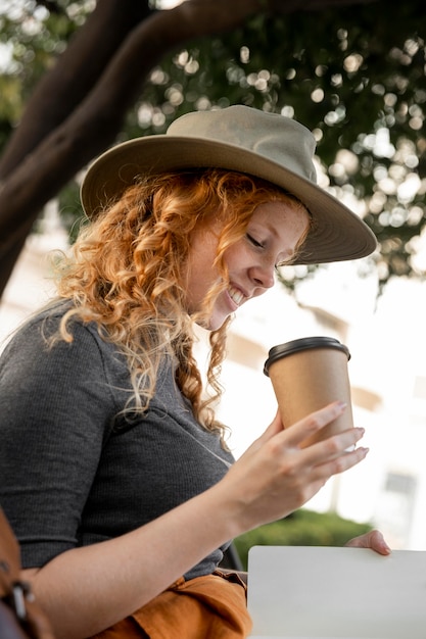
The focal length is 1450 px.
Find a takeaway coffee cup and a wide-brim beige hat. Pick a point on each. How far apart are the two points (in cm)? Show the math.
Takeaway coffee cup: pixel (311, 381), depth ≈ 156.4 cm
Wide-brim beige hat: pixel (240, 154), depth ≈ 184.7 cm
Difference across the image ≈ 28.6 cm
Depth difference = 184.7 − 156.4 = 28.3 cm
Distance = √(difference across the image² + depth difference²) = √(28.6² + 28.3²) = 40.2 cm
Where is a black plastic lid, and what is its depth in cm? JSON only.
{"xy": [302, 346], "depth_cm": 157.1}
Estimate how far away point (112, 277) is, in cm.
181.6
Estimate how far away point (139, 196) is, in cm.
194.5
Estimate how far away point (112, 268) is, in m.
1.83
